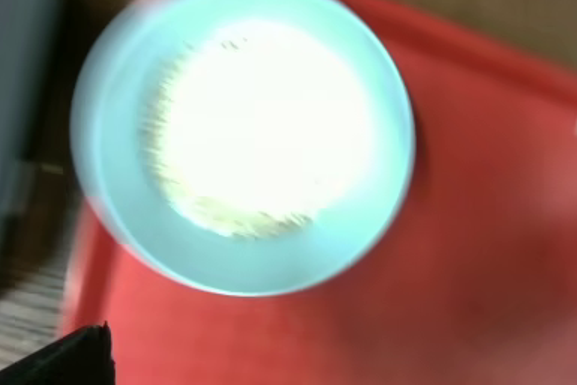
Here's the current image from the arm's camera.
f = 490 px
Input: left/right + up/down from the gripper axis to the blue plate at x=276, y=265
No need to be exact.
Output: Shift 1 inch to the left and 2 inches down.
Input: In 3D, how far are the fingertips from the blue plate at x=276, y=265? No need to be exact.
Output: The blue plate at x=276, y=265 is 5 inches away.
